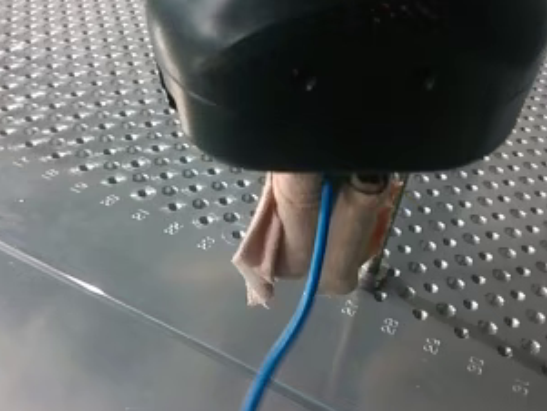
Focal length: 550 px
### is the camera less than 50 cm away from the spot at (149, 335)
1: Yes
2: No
1

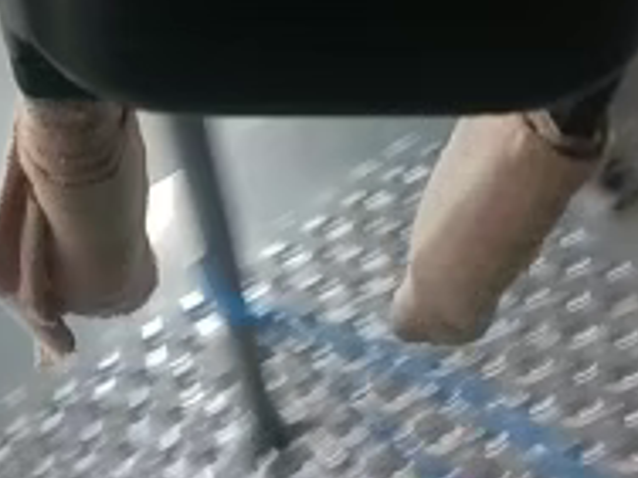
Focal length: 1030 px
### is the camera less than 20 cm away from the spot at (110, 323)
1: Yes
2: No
2

